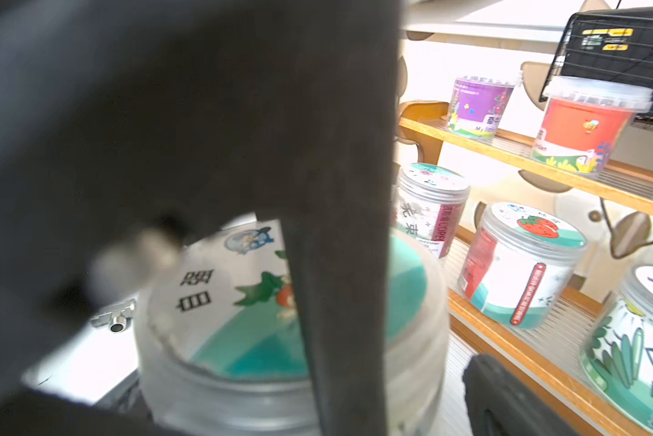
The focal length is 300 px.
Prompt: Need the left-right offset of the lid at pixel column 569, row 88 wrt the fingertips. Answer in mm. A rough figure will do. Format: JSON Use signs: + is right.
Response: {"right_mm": 204}

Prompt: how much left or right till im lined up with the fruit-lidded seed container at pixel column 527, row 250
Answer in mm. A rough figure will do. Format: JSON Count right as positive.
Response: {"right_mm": 180}

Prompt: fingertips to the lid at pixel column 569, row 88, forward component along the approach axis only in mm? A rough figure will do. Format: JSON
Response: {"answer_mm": 195}

